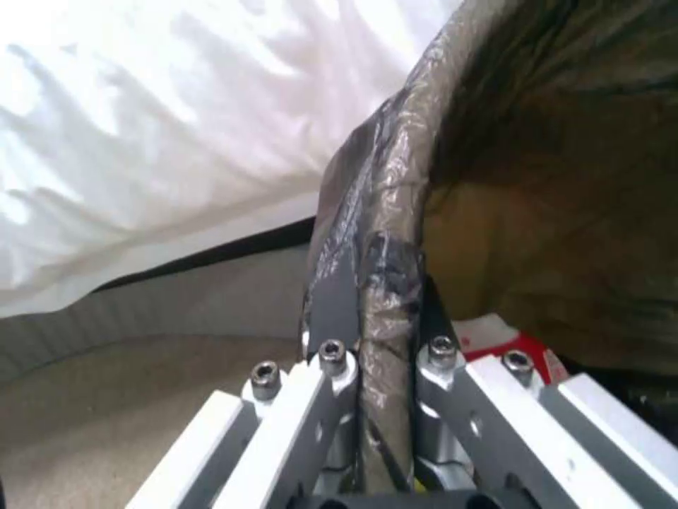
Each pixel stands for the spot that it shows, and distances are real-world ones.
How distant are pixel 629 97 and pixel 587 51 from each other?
0.110 feet

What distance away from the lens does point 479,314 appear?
27.7cm

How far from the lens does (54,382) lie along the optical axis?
64.8cm

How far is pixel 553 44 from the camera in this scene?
0.489 feet

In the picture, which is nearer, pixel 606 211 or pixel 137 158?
pixel 606 211

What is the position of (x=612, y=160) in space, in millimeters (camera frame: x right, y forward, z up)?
(154, 190, 40)

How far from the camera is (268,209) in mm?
478

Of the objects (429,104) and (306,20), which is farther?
(306,20)

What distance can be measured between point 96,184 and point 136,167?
48 millimetres

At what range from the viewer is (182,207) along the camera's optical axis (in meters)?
0.436

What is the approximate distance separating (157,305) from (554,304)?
2.041 ft

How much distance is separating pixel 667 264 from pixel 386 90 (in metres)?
0.284

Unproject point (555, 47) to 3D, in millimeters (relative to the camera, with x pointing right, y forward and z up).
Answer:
(96, 150, 69)

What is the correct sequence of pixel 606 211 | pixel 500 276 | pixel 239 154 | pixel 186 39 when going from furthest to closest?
pixel 239 154
pixel 186 39
pixel 500 276
pixel 606 211

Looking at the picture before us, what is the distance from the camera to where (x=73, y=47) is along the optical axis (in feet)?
1.112

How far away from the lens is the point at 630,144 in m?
0.182

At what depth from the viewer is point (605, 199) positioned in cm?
20.5

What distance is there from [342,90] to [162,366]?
511 mm

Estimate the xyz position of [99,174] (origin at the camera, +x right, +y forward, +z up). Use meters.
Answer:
(-0.270, 0.388, 0.069)

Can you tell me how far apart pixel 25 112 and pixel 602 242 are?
0.517 meters

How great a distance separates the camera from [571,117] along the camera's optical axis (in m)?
0.178

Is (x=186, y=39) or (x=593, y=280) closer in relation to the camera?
(x=593, y=280)

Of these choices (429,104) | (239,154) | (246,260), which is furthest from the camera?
(246,260)
